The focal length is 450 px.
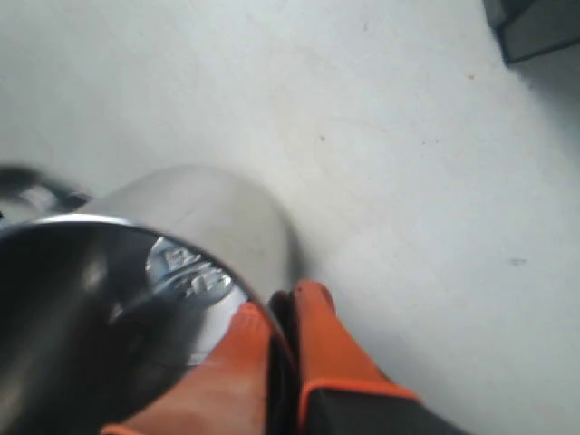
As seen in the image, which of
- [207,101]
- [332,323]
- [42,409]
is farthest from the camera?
[207,101]

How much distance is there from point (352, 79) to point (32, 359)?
12.9cm

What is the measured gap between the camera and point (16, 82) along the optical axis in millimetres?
179

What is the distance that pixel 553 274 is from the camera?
0.140 meters

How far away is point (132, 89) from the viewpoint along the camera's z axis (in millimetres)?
166

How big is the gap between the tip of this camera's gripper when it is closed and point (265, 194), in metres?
0.053

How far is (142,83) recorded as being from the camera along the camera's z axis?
0.165 metres

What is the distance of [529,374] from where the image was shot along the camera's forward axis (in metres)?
0.148

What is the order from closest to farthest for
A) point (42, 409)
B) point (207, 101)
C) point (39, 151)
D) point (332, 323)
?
point (332, 323)
point (42, 409)
point (207, 101)
point (39, 151)

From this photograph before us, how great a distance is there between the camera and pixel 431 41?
0.137 metres

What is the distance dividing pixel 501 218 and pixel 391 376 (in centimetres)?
8.6

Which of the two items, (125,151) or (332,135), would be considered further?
(125,151)

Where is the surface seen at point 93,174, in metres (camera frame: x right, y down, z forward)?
(-0.077, -0.010, 0.177)

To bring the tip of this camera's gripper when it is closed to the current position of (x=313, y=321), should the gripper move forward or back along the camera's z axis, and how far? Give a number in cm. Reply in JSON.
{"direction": "back", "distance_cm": 2.4}

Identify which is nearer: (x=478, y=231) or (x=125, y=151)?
(x=478, y=231)

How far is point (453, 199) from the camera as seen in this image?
0.144 m

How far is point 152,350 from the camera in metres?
0.155

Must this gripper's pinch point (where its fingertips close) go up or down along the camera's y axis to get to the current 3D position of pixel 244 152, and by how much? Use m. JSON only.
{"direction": "up", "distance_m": 0.049}

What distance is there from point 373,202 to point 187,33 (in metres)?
0.088

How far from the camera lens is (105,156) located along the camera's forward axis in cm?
17.5

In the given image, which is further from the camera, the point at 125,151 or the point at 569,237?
the point at 125,151

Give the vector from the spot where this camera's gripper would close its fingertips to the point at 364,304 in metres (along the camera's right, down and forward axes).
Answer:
(0.027, 0.005, 0.038)

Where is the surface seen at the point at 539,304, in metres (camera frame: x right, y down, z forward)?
(0.079, 0.033, 0.143)

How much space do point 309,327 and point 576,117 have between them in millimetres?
101

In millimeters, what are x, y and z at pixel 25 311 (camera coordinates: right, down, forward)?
(-76, 32, 130)

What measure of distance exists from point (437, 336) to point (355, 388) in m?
0.093

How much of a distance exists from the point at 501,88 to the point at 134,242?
130 mm
